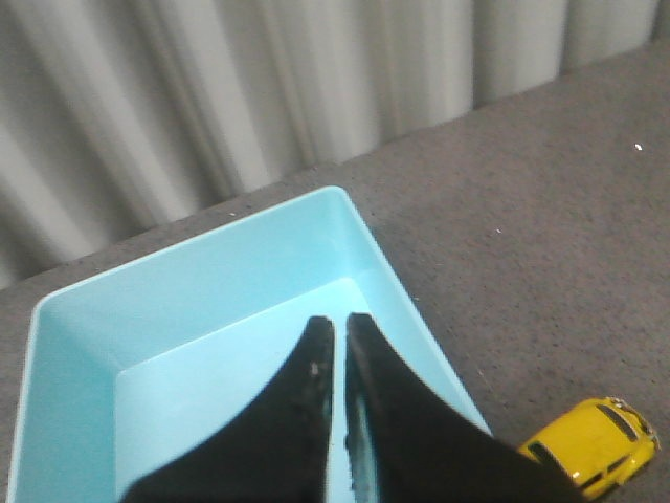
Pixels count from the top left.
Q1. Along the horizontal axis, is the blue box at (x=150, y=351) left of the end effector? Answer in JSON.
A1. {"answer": true}

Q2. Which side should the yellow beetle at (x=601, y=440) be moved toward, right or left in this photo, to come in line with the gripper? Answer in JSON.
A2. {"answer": "left"}

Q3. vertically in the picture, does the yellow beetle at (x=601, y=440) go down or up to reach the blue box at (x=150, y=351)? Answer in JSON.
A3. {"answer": "up"}

